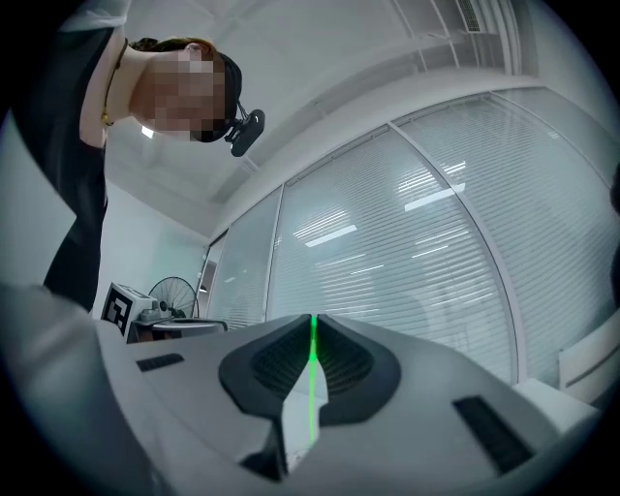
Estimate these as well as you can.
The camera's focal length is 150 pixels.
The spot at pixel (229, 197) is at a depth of 9 feet.
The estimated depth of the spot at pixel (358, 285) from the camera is 2 feet.
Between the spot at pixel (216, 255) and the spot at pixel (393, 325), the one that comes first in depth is the spot at pixel (393, 325).
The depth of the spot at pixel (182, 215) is 7 feet.
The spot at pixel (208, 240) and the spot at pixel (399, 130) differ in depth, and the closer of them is the spot at pixel (399, 130).
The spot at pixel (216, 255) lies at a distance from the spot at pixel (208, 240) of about 1 foot.
